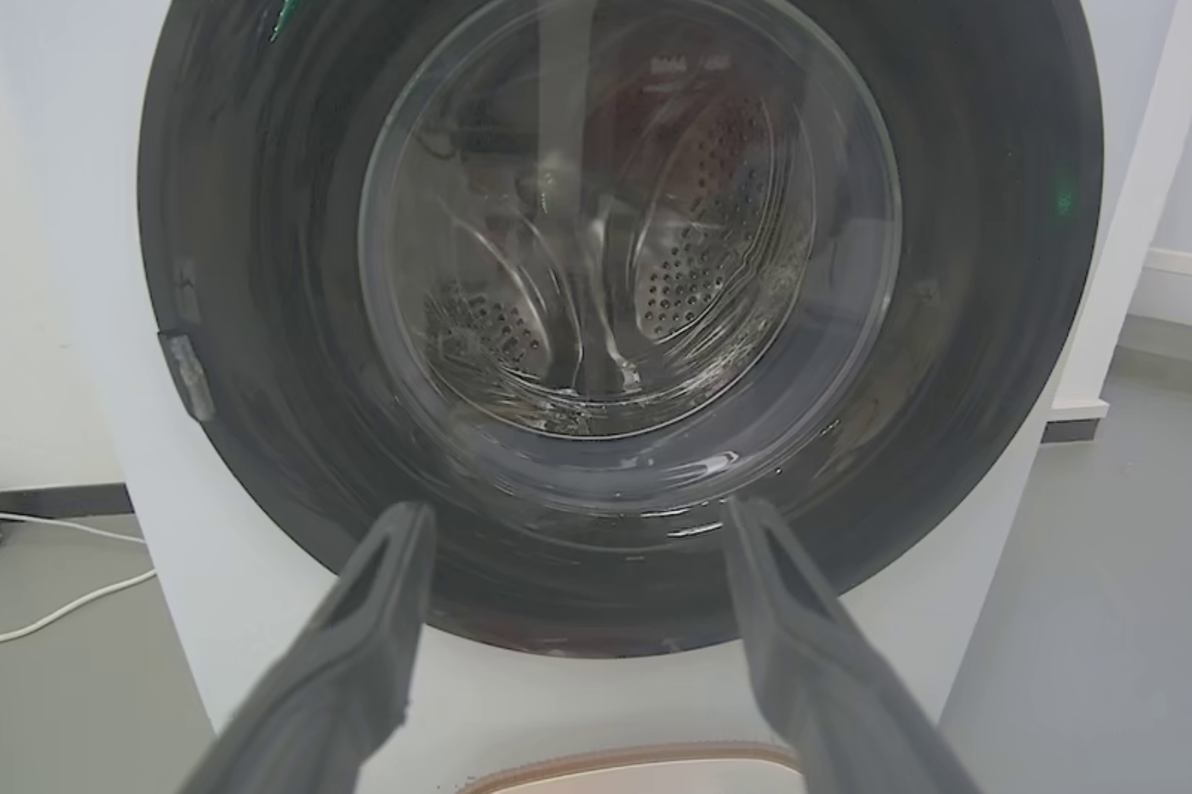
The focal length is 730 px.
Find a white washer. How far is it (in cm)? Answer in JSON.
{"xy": [514, 709], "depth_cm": 56.5}
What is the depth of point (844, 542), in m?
0.467
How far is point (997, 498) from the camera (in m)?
0.535
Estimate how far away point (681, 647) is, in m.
0.491
